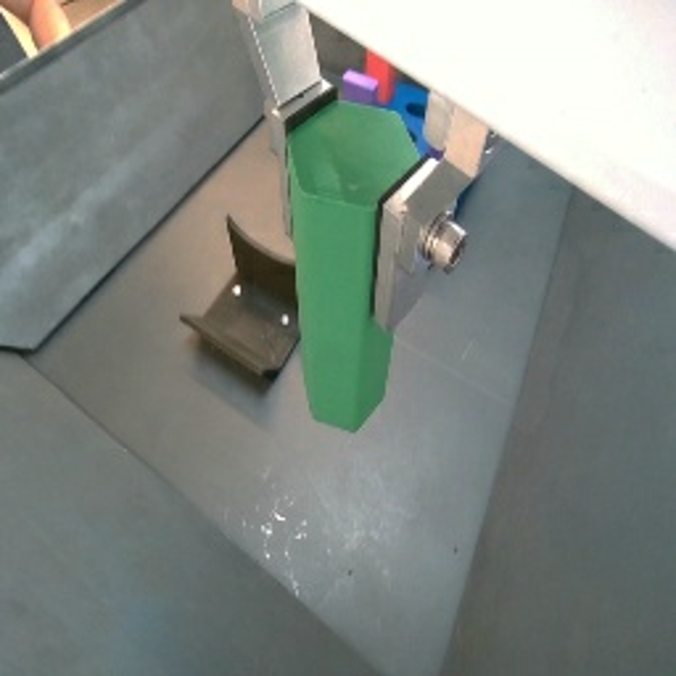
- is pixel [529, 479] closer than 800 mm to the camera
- yes
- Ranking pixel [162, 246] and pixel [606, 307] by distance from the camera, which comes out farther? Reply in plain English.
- In this photo, of pixel [162, 246] and pixel [606, 307], the more distant one is pixel [162, 246].
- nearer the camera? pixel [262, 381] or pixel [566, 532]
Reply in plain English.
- Of pixel [262, 381] and pixel [566, 532], nearest the camera position is pixel [566, 532].
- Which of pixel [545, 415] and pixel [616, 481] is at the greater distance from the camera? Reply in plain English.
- Between pixel [616, 481] and pixel [545, 415], the one that lies farther from the camera is pixel [545, 415].
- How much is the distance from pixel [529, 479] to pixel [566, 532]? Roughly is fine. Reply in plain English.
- Taking depth into account, pixel [529, 479] and pixel [566, 532] are 59 mm apart.
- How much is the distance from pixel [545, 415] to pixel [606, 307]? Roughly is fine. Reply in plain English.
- Straight-line distance, pixel [545, 415] to pixel [606, 307]: 115 mm.
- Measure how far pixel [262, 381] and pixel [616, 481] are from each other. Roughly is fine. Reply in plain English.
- From pixel [262, 381] to pixel [616, 481] it is 347 mm.
